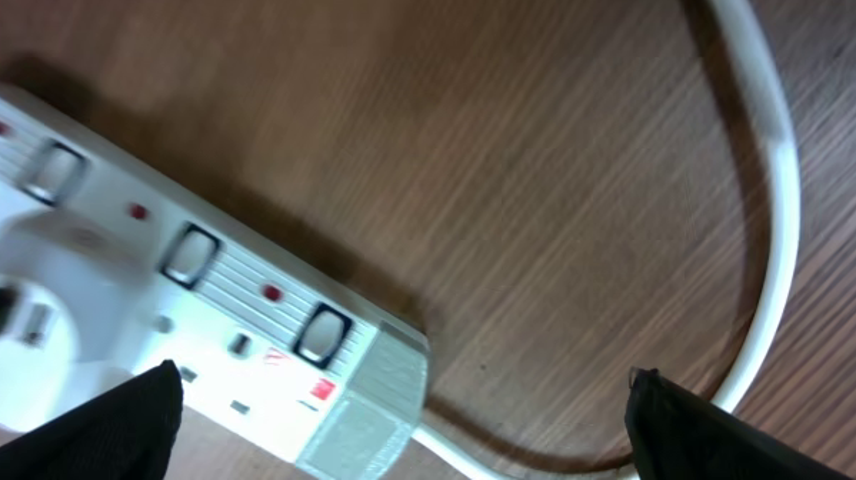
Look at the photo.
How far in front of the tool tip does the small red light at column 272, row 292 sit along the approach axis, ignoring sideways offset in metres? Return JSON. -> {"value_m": 0.067}
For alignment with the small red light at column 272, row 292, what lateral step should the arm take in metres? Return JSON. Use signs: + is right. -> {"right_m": -0.048}
